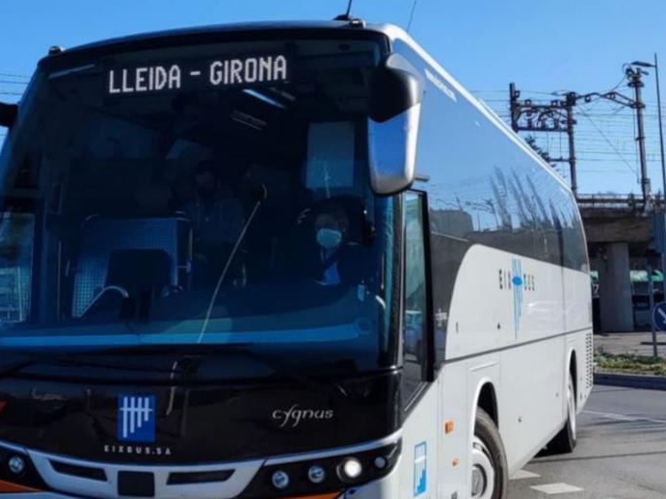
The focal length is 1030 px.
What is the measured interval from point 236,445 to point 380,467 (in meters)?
0.67

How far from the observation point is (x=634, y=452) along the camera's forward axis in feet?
40.8

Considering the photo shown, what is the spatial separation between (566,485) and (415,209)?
557 centimetres

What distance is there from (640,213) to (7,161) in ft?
176

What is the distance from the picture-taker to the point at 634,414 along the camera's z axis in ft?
56.0

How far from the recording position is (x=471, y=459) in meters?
6.55

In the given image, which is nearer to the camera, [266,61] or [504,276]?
[266,61]

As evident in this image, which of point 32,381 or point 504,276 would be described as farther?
point 504,276

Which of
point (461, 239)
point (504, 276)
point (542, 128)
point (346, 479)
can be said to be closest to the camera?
point (346, 479)

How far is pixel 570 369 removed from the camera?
1210 cm

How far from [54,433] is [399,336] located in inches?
69.9

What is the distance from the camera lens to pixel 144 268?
526cm

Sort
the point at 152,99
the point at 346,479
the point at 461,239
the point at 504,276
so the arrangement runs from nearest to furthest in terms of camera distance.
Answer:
the point at 346,479
the point at 152,99
the point at 461,239
the point at 504,276

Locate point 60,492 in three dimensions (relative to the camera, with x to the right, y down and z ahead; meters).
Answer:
(-1.35, 1.21, 4.99)

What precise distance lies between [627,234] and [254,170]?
176ft

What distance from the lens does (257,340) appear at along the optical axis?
16.0 feet

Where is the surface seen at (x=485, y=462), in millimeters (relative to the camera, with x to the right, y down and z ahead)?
(1023, 1443, 7041)

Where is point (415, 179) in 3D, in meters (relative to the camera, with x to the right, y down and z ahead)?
(0.44, -0.37, 5.54)

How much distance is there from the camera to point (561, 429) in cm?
1165

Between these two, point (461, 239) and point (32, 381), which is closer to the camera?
point (32, 381)

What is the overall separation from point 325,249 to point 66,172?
1.59m

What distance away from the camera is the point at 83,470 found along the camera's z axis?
4946 millimetres

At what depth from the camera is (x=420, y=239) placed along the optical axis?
5.52 metres
